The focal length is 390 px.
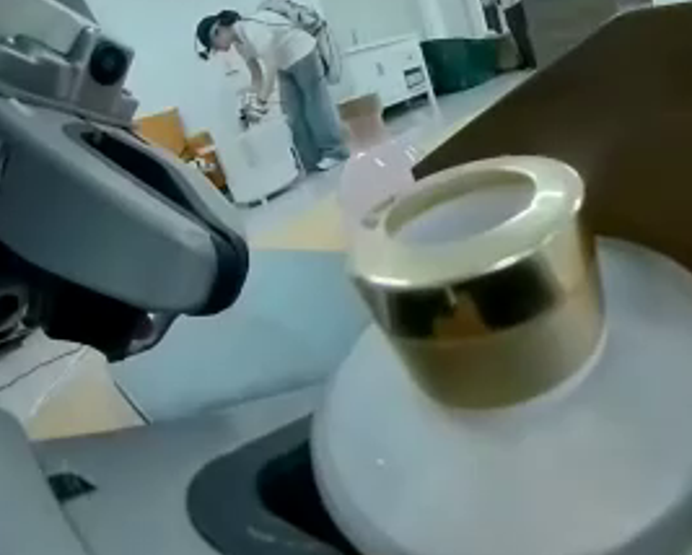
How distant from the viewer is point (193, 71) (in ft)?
10.065

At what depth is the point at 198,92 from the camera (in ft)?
10.251

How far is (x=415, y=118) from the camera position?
3.392m

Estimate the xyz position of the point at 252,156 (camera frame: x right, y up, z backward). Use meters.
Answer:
(-0.733, 0.862, -3.061)

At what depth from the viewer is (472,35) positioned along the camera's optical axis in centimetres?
471.9

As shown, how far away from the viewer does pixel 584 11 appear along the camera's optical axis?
1.195m

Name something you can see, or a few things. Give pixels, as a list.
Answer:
- gold cap (472, 252)

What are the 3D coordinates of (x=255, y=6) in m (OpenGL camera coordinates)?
(-1.026, 2.312, -3.269)

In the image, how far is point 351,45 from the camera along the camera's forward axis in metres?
3.938

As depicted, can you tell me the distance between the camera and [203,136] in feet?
10.474

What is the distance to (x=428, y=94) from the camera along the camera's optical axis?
3811mm
